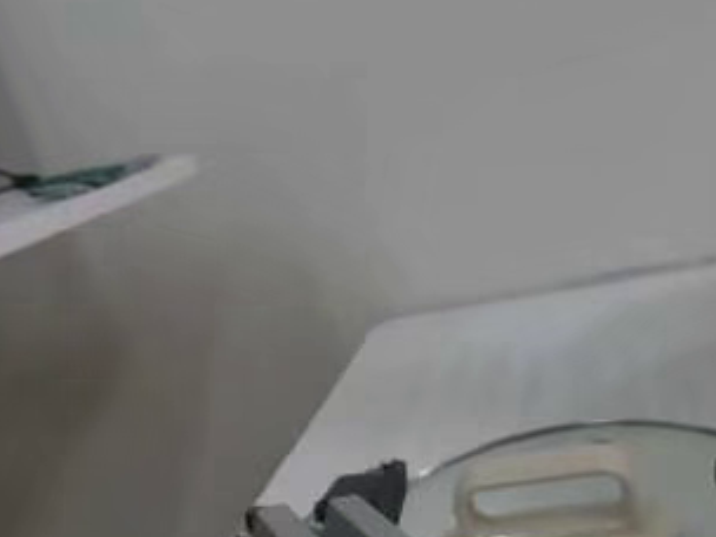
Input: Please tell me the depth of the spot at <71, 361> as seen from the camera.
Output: around 959 millimeters
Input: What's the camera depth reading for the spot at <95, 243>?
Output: around 902 millimeters
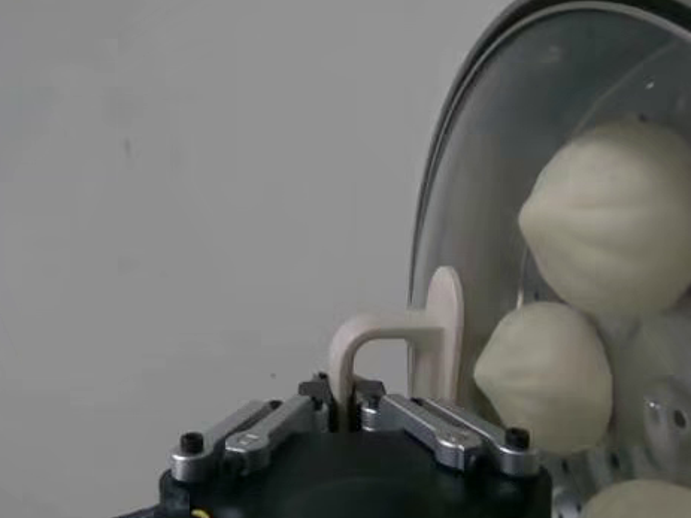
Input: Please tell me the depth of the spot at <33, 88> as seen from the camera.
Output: around 441 millimeters
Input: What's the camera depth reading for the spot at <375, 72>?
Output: around 473 millimeters
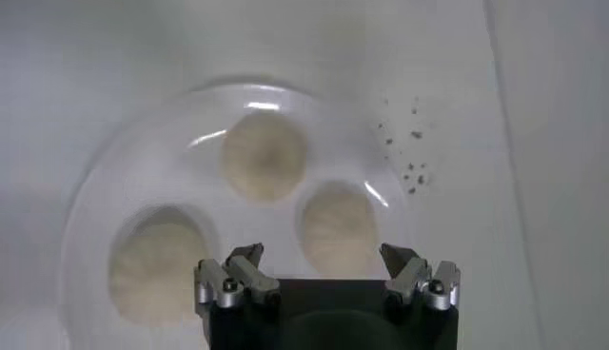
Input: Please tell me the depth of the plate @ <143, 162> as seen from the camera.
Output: around 275 millimeters
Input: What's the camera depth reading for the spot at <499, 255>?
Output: around 373 millimeters
